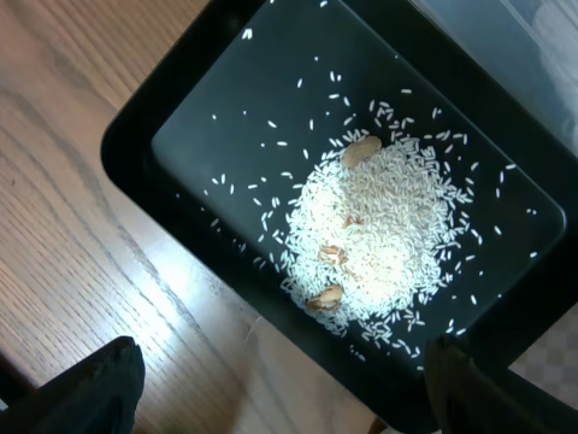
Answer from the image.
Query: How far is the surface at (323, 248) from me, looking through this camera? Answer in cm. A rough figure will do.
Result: 26
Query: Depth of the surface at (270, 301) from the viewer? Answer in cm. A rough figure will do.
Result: 26
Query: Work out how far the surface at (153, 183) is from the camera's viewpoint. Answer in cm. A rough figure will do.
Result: 26
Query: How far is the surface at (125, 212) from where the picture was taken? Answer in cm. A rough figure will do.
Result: 27
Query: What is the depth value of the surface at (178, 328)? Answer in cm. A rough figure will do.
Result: 28
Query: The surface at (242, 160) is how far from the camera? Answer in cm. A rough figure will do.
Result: 26
